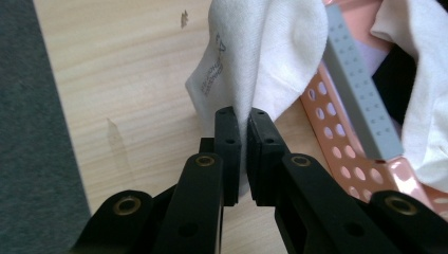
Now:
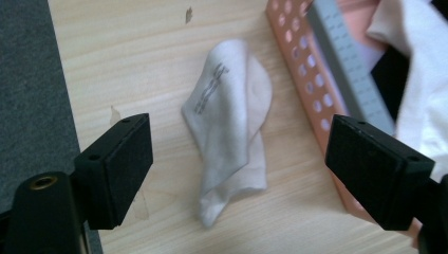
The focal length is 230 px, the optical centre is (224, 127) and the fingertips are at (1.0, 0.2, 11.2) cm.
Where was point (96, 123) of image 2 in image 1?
[93, 137]
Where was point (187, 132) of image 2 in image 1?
[187, 143]
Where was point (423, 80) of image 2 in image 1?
[430, 84]
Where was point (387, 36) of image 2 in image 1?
[392, 36]
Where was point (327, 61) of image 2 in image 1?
[334, 83]
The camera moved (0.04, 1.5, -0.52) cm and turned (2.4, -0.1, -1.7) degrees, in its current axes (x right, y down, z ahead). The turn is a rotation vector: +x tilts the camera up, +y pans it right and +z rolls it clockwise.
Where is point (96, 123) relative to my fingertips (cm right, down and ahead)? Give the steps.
In image 1: (93, 137)
Lens distortion: small
Without the rotation = (93, 137) rotated by (-2.4, 0.1, 1.7) degrees = (93, 143)
Shift in y = 143 − 123 = 20 px
Pixels from centre = 143 − 127 = 16 px
Depth = (focal length × move down − pixels from centre × move ahead) / shift = (230 × 1.5 − 16 × (-0.52)) / 20 = (345 − (-8.32)) / 20 = 353.32 / 20 = 17.7 cm
Right of the camera = (x − centre x) × depth / focal length = (96 − 224) × 17.7 / 230 = -9.9 cm
Down from the camera = (y − centre y) × depth / focal length = (123 − 127) × 17.7 / 230 = -0.3 cm
Offset = (right, down, depth) − fingertips = (-9.9, -0.3, 17.7) − (1.0, 0.2, 11.2) = (-10.9, -0.5, 6.5) cm
Between the fingers? no
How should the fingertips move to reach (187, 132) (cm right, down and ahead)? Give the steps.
In image 1: (187, 143)
Lens distortion: small
Without the rotation = (187, 143) rotated by (-2.4, 0.1, 1.7) degrees = (187, 152)
Shift in y = 152 − 132 = 20 px
Pixels from centre = 152 − 127 = 25 px
Depth = (focal length × move down − pixels from centre × move ahead) / shift = (230 × 1.5 − 25 × (-0.52)) / 20 = (345 − (-13)) / 20 = 358 / 20 = 17.9 cm
Right of the camera = (x − centre x) × depth / focal length = (187 − 224) × 17.9 / 230 = -2.9 cm
Down from the camera = (y − centre y) × depth / focal length = (132 − 127) × 17.9 / 230 = 0.4 cm
Offset = (right, down, depth) − fingertips = (-2.9, 0.4, 17.9) − (1.0, 0.2, 11.2) = (-3.9, 0.2, 6.7) cm
Between the fingers? no
